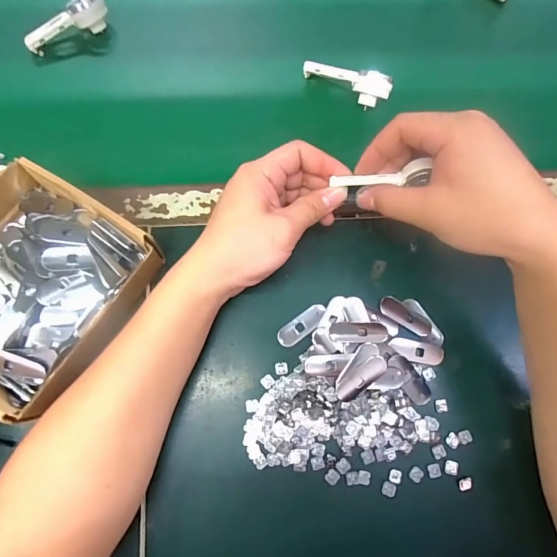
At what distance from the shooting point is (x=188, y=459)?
0.321 m

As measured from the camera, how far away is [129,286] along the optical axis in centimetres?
30.8

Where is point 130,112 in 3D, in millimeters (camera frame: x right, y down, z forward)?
(-285, -320, 751)

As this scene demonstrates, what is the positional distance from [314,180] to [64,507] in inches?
11.59

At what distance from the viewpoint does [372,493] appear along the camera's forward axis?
12.64 inches

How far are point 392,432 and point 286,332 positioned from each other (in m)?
0.123

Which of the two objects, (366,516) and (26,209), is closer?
(366,516)

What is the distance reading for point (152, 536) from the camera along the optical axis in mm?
307

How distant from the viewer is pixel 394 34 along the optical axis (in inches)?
21.11

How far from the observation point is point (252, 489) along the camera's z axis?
0.315 m

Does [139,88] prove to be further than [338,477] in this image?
Yes

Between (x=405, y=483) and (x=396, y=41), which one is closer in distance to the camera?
(x=405, y=483)

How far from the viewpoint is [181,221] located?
1.236 ft

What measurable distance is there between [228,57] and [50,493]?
2.427 feet

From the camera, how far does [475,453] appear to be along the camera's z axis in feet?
1.083

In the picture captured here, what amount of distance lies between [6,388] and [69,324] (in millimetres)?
64

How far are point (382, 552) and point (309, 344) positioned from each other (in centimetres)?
17.2

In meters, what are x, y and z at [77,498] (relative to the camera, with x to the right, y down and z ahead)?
(-0.127, 0.140, 0.247)

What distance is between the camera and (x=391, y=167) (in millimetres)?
306

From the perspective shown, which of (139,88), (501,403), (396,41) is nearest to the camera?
(501,403)

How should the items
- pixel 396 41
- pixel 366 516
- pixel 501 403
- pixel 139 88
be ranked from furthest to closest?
pixel 139 88 > pixel 396 41 > pixel 501 403 > pixel 366 516

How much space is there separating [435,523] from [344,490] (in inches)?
3.02

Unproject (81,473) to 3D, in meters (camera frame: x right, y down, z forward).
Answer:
(-0.127, 0.125, 0.250)
